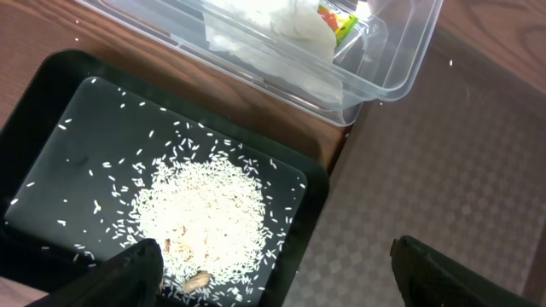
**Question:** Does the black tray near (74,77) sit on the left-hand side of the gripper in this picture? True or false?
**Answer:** True.

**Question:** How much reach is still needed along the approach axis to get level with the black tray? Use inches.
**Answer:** 7.6 in.

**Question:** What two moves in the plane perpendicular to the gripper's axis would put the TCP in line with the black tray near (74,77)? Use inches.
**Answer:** 7.4 in to the left, then 0.9 in up.

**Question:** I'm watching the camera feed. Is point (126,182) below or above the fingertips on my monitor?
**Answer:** Above.

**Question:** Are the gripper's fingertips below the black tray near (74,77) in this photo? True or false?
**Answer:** True.

